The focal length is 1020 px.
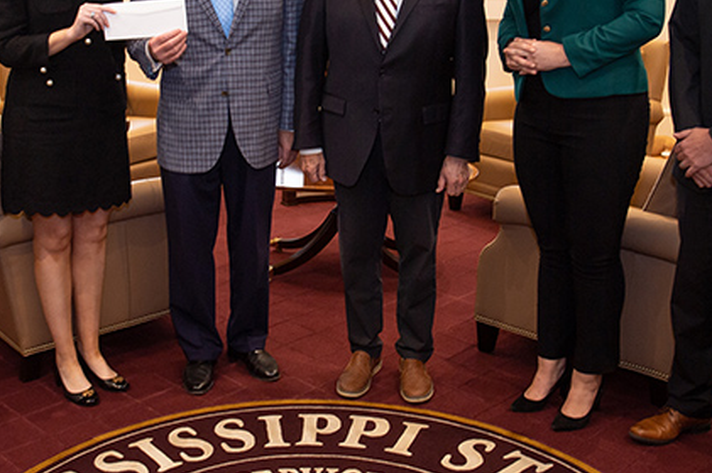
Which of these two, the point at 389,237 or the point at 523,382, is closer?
the point at 523,382

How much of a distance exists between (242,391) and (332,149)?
929 millimetres

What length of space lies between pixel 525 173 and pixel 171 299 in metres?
1.31

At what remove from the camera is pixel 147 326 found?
4.25 m

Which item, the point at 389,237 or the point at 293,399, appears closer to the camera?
the point at 293,399

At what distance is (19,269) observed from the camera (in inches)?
142

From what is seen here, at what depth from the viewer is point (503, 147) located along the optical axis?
18.2 feet

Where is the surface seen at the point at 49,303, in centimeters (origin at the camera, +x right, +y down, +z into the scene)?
(-105, 23, 348)

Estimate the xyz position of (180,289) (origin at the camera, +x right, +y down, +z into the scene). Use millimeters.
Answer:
(-625, 186, 3631)

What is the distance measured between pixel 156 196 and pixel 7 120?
29.8 inches

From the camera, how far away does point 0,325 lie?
3.79 metres

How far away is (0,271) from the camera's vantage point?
363 centimetres

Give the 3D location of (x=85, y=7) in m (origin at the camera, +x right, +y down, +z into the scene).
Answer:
(-0.82, -0.69, 3.02)

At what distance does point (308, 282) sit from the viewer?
4822 millimetres

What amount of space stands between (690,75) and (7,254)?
2.35m

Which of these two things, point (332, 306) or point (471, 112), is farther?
point (332, 306)

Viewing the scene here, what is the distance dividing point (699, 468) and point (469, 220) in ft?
9.07

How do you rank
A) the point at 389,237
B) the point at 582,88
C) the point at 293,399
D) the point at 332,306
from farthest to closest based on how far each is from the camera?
1. the point at 389,237
2. the point at 332,306
3. the point at 293,399
4. the point at 582,88

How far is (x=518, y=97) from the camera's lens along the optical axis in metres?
3.27

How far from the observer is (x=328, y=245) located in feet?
17.9

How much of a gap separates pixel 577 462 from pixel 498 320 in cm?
79

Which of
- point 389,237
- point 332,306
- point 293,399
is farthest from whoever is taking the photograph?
point 389,237

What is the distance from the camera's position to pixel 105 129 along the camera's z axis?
331cm
